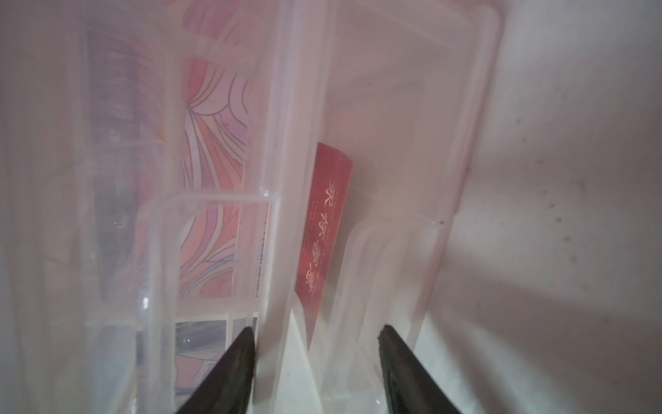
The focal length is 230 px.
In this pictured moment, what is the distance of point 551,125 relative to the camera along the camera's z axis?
65 mm

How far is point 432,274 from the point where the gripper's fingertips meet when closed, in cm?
5.4

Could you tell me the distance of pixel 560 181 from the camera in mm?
63

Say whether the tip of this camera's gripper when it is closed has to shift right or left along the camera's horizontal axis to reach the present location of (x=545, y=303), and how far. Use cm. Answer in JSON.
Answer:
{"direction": "right", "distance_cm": 6.3}

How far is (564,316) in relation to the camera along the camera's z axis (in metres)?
0.06

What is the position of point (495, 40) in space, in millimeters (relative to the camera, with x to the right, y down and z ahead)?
(59, -52, 78)

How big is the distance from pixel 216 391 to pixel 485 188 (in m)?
0.10

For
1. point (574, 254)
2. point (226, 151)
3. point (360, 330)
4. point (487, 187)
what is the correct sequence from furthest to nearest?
point (226, 151) > point (360, 330) > point (487, 187) > point (574, 254)

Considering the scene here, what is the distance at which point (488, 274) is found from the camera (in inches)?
3.17

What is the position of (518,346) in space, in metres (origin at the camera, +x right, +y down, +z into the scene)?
(0.061, 0.040, 0.071)

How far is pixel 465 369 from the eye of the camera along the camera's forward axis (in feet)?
0.28

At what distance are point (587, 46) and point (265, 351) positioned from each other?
120mm

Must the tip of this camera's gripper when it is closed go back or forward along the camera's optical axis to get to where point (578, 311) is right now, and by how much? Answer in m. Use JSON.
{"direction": "back", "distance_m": 0.036}

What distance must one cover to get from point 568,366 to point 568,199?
4.1 centimetres

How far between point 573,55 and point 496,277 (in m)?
0.06

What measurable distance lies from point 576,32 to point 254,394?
0.14 metres

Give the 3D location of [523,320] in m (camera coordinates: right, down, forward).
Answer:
(0.062, 0.032, 0.070)

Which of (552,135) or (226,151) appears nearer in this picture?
(552,135)

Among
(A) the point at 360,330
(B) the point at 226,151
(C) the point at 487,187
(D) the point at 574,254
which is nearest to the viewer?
(D) the point at 574,254

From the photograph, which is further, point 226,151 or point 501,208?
point 226,151

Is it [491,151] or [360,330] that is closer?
[491,151]

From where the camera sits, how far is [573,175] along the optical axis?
0.06m

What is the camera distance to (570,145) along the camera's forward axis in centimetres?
6.1

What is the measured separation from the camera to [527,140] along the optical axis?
70 mm

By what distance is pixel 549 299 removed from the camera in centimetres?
6.5

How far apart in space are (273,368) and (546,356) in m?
0.08

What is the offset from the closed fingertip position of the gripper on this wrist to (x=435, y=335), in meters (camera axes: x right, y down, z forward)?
(0.049, 0.000, 0.004)
